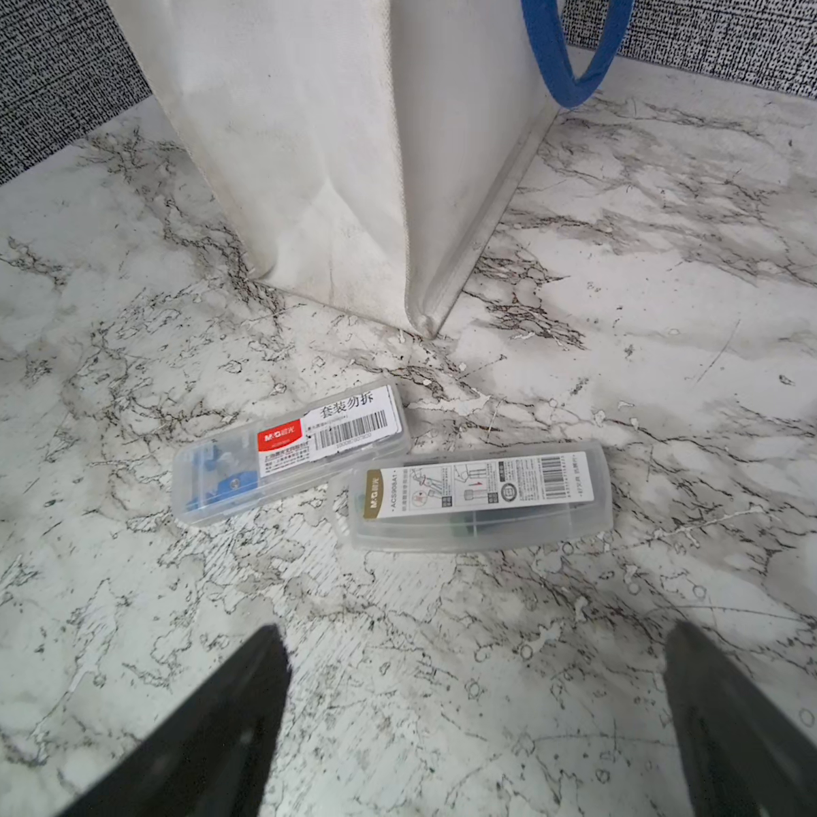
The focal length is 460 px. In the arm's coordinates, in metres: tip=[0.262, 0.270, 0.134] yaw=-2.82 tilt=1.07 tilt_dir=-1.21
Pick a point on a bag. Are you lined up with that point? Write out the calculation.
Bag: at (361, 120)
Going straight down, the gripper lands at: (500, 699)
Error right in the picture ≈ -0.053 m
Error up in the picture ≈ 0.207 m
Picture right, in the arm's axes = (cos(yaw), sin(yaw)) = (cos(-2.82), sin(-2.82)) = (-0.949, -0.316)
Picture up, in the arm's axes = (-sin(yaw), cos(yaw)) = (0.316, -0.949)
Move = error right × picture right + error up × picture up = -0.053 × (-0.949, -0.316) + 0.207 × (0.316, -0.949) = (0.116, -0.180) m
New position = tip + move = (0.262, 0.270) + (0.116, -0.180) = (0.378, 0.090) m
Length of the move = √(0.116² + (-0.180)²) = 0.214 m
Lined up (within 0.02 m)? 0.214 ≥ 0.02, so no
